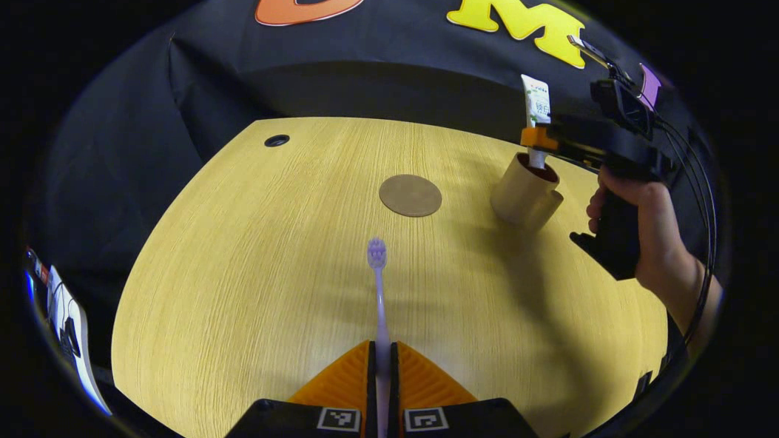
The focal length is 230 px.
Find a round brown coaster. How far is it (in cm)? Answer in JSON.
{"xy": [410, 194], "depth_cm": 31.8}
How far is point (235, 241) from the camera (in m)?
0.238
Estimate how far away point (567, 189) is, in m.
0.411
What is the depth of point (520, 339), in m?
0.209
